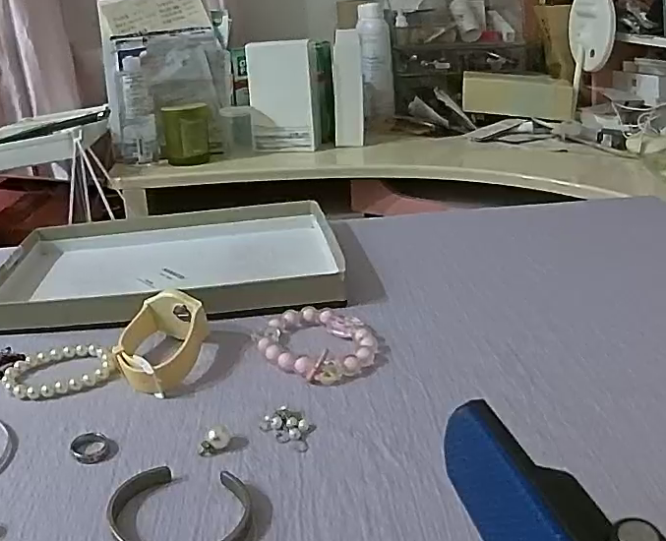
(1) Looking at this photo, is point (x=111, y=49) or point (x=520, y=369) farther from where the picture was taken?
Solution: point (x=111, y=49)
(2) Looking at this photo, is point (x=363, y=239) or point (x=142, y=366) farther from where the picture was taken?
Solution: point (x=363, y=239)
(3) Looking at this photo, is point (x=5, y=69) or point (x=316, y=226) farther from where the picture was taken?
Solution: point (x=5, y=69)
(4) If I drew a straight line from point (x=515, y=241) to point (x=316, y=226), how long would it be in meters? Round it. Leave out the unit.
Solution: 0.20
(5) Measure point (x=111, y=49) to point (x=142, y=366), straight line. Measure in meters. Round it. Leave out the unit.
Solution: 0.81
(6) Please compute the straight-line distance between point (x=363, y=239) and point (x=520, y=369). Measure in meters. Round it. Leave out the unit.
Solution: 0.26
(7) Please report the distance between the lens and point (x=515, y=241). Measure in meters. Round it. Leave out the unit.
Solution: 0.57
